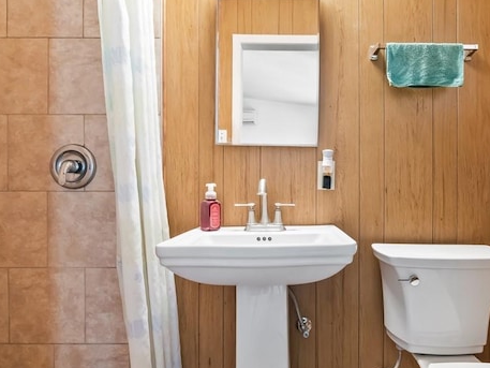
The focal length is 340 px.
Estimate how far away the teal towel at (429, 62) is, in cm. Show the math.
Edge pixels: (385, 65), (464, 65)
Real size ~ 31.9 cm
Apparent size = 464 - 385 = 79 px
Depth = focal length * real size / apparent size = 340 * 31.9 / 79 = 137.3 cm
